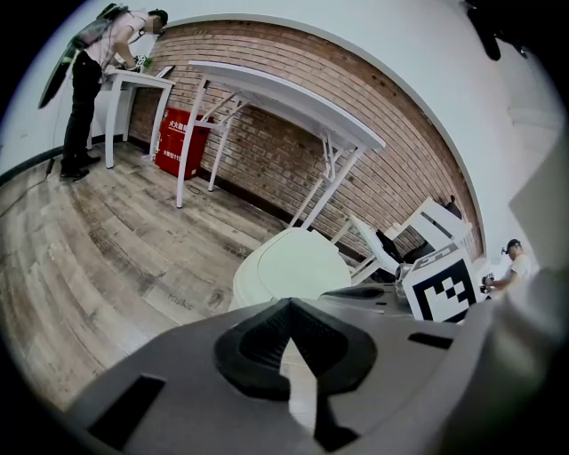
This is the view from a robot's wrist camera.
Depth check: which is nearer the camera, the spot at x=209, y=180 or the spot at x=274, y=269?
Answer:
That would be the spot at x=274, y=269.
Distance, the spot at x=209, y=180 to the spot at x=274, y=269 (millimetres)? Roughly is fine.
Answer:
That's roughly 1191 mm.
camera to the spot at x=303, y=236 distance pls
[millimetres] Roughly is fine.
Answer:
It's 354 mm away.
